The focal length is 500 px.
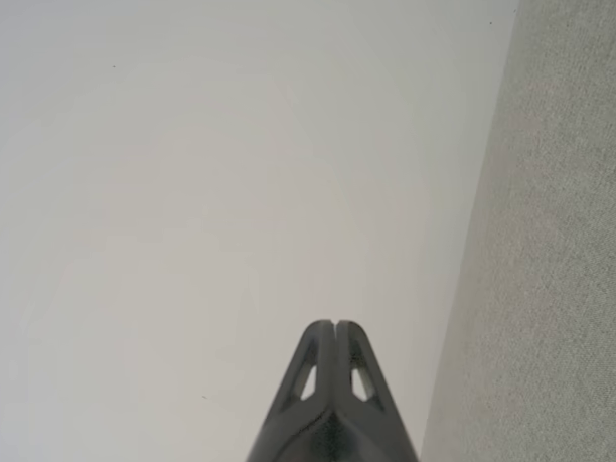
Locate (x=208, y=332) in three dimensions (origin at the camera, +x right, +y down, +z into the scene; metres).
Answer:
(-0.127, 0.132, 0.637)

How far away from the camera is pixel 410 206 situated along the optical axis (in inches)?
22.82

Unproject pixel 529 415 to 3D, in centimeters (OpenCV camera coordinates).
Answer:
(12.2, 10.2, 26.4)

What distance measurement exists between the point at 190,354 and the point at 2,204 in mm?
283

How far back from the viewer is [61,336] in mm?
641

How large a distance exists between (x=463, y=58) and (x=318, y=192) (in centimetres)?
21.8

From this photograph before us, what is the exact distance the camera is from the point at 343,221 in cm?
57.3

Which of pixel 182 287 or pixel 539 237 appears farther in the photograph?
pixel 182 287

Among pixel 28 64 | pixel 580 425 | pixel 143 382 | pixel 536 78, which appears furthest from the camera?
pixel 143 382

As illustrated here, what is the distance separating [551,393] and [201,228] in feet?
1.42

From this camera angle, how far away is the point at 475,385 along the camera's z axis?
0.35 m

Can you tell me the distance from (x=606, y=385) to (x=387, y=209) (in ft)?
1.27

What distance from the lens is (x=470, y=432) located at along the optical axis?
0.37 metres

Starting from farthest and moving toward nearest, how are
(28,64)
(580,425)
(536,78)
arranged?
(28,64) → (536,78) → (580,425)

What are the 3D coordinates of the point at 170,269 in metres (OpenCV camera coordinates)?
(-0.168, 0.048, 0.614)

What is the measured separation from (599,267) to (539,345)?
0.07 metres

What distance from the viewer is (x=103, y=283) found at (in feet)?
2.03

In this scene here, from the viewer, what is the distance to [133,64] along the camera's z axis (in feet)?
1.73

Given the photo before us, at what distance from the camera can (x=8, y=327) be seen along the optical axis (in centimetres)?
63.0

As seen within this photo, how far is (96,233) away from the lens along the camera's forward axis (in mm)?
592

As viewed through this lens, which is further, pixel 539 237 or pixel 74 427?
pixel 74 427

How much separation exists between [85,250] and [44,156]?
4.56 inches

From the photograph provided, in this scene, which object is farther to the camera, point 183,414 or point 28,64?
point 183,414
